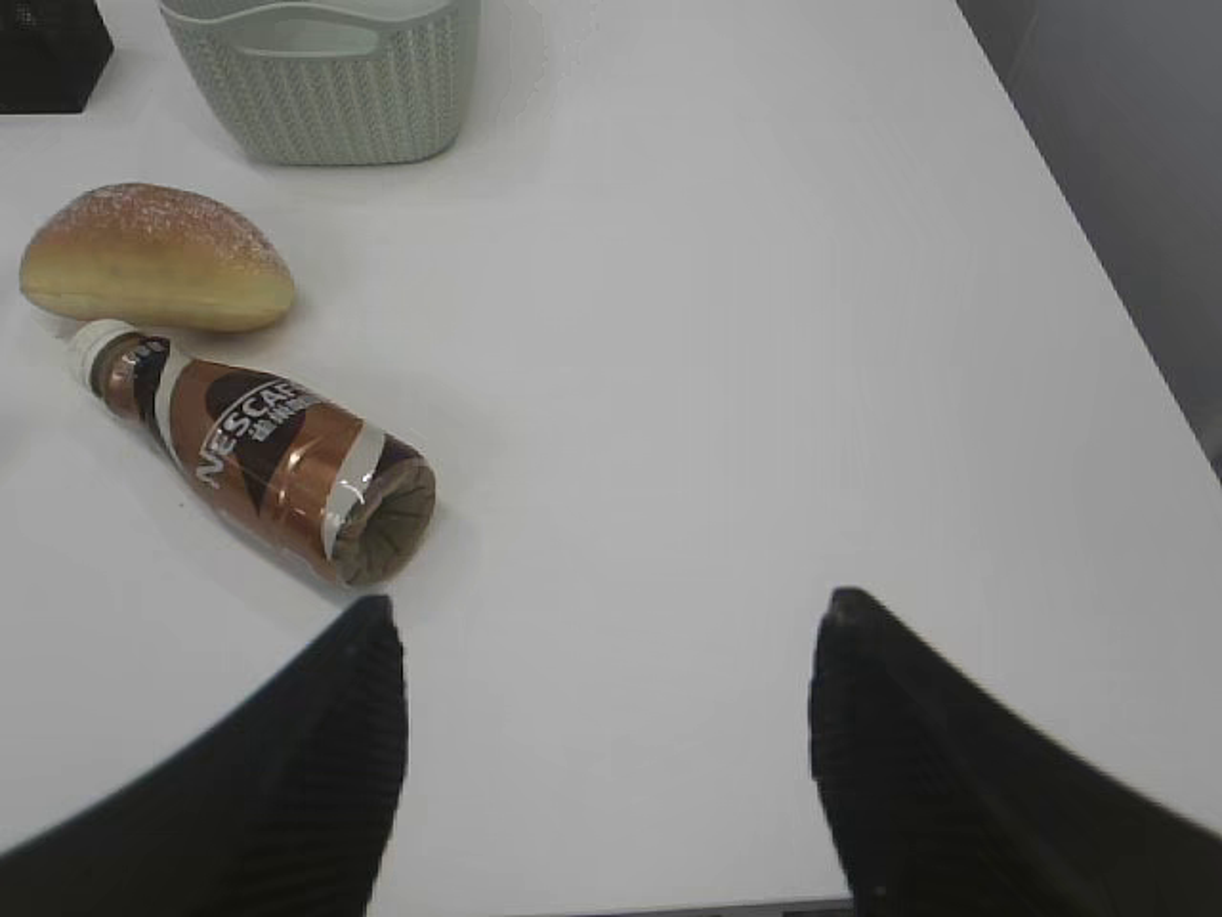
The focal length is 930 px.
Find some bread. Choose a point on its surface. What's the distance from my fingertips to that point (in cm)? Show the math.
Where the fingertips would meet: pixel (605, 618), depth: about 12.1 cm
Bread: pixel (134, 253), depth: about 40.0 cm
Forward = object depth - fingertip depth = 40.0 - 12.1 = 27.9 cm
Right of the fingertips: about -20.2 cm
Down from the fingertips: about -9.7 cm
Distance = sqrt(forward^2 + right^2 + down^2) = sqrt(27.9^2 + (-20.2)^2 + (-9.7)^2) = 35.8 cm
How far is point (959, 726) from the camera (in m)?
0.084
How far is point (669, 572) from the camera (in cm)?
37.1
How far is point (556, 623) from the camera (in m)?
0.356
